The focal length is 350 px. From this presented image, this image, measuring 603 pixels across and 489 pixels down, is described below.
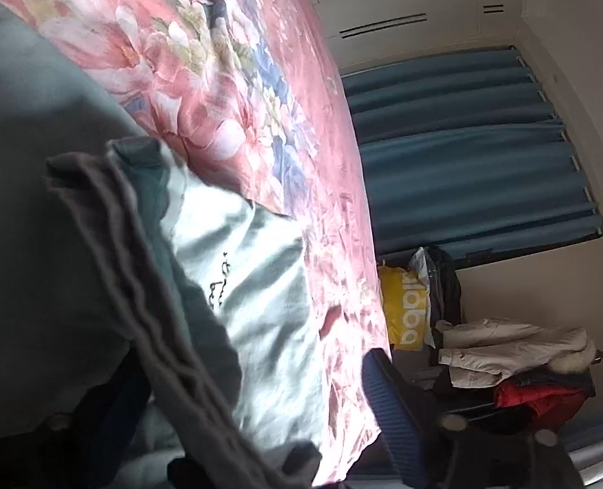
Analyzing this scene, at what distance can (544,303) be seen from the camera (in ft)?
5.89

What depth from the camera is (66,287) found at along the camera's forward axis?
0.09 metres

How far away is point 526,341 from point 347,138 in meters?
1.40

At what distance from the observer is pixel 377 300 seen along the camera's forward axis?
0.81m

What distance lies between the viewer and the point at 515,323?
1.52 meters

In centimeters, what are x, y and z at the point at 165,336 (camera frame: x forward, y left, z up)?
(8.4, 3.6, -2.4)

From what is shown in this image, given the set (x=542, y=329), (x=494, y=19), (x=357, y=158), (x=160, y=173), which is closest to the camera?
(x=160, y=173)

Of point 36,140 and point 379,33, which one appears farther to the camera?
point 379,33

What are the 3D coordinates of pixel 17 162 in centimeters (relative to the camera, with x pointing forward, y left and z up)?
(8.2, 9.1, 2.9)

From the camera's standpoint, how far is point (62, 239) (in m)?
0.09

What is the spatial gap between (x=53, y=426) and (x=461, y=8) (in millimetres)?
3314

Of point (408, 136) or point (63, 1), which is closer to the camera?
point (63, 1)

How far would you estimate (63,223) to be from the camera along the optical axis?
9.5 centimetres

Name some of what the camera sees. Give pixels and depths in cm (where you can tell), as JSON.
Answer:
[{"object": "yellow bag", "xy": [407, 312], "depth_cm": 178.7}, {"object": "hem band", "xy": [126, 256]}, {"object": "pink floral bedspread", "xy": [178, 8], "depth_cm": 21.4}]

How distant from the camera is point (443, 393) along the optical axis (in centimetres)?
152.3

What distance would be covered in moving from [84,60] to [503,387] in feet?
5.74

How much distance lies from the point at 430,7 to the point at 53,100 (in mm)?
3123

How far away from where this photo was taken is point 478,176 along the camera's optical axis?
7.233 ft
